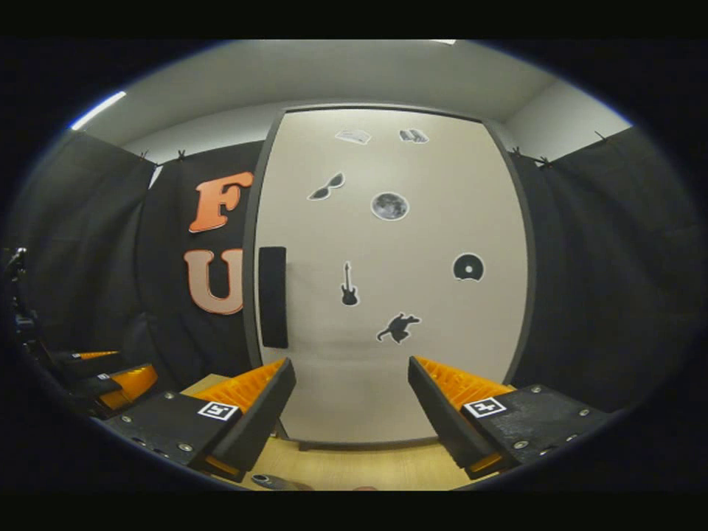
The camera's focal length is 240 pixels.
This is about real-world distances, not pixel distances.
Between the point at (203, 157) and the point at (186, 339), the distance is 996 mm.
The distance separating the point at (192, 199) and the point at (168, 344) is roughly 785 mm.
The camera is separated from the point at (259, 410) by 79 mm.
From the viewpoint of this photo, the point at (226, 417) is 60 mm away.
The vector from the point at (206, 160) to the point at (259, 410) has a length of 1215 mm.
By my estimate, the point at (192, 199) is 836 mm from the camera.
